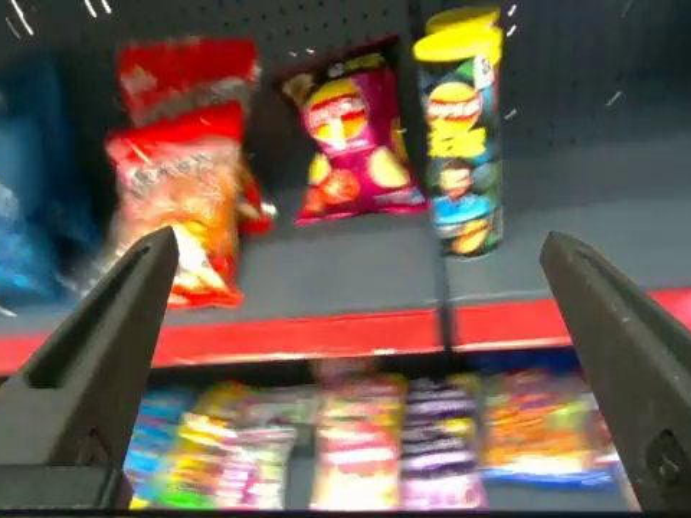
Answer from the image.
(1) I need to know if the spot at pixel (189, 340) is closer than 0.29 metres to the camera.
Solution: no
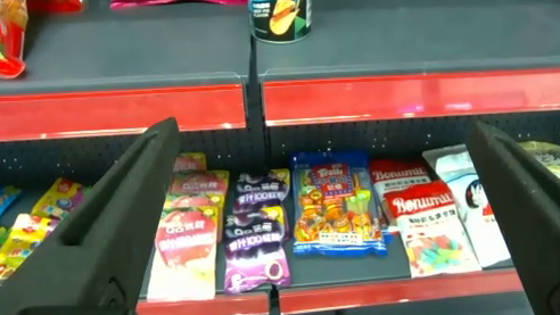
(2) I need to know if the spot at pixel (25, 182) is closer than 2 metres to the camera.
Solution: yes
